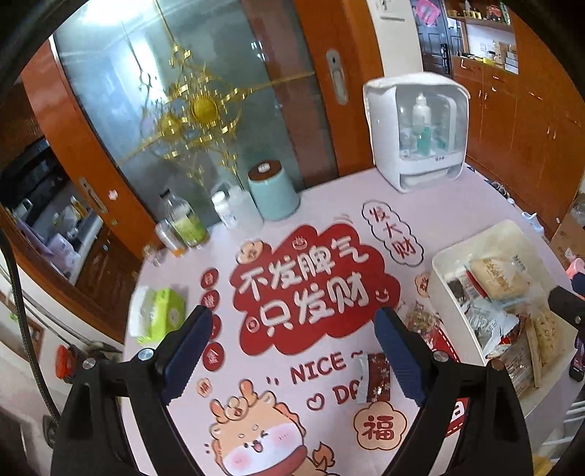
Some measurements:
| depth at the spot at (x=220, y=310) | 466 millimeters |
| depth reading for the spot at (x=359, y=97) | 497 millimeters |
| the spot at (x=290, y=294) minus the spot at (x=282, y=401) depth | 136 millimeters |
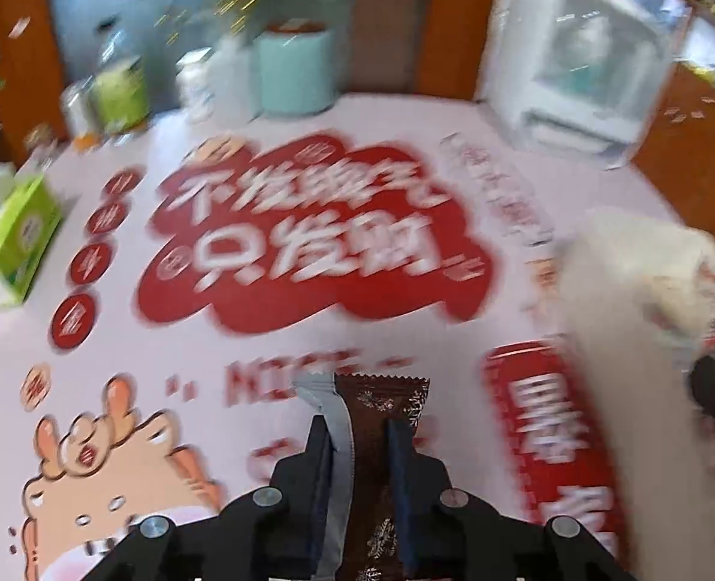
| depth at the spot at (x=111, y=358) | 235 millimeters |
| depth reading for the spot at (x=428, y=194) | 383 millimeters |
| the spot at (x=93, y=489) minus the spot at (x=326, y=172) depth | -222 millimeters |
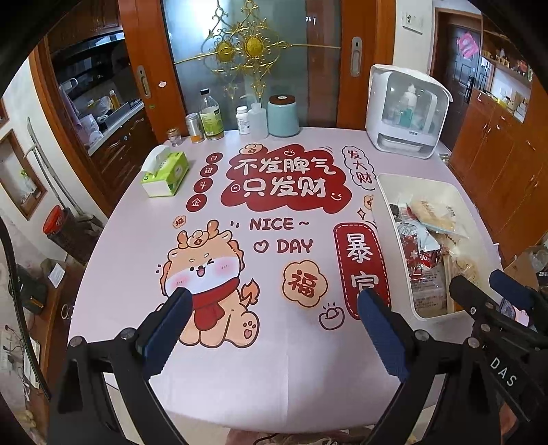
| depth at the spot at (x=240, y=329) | 324 millimeters |
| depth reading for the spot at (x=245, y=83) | 631 millimeters |
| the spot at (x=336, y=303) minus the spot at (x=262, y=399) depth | 90 millimeters |
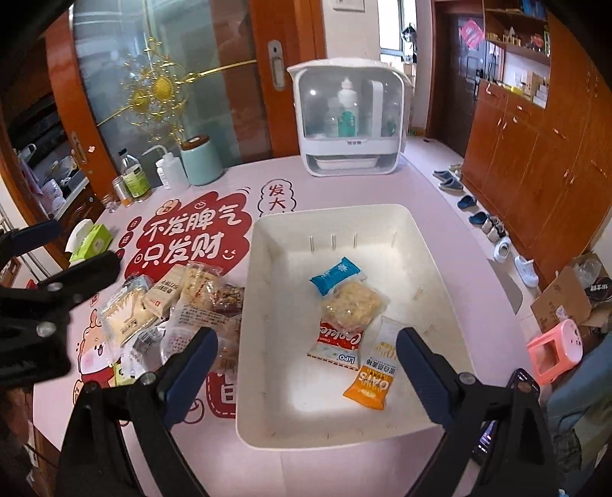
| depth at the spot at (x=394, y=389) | 258 millimeters |
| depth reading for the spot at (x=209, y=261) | 431 millimeters |
